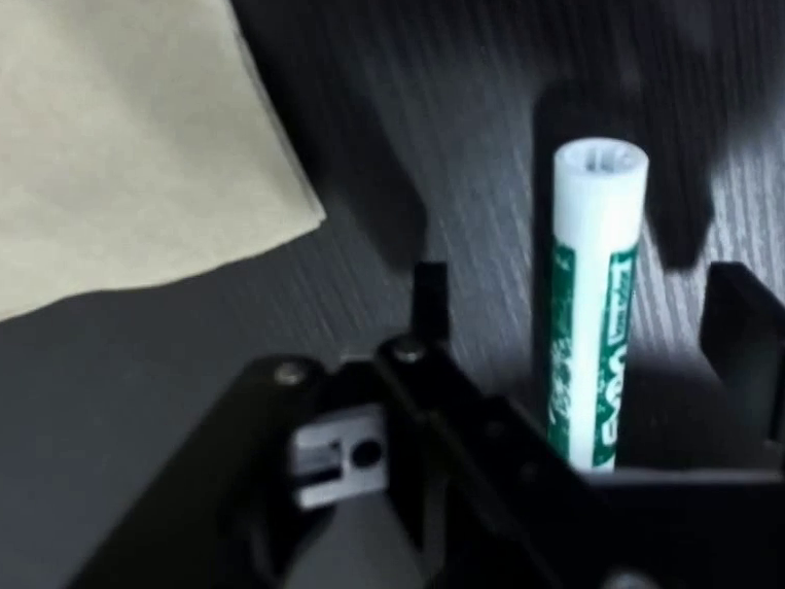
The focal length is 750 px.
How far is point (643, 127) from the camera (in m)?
0.155
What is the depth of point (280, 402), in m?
0.108
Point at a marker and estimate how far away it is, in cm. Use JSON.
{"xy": [597, 290], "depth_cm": 15.4}
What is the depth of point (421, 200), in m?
0.164
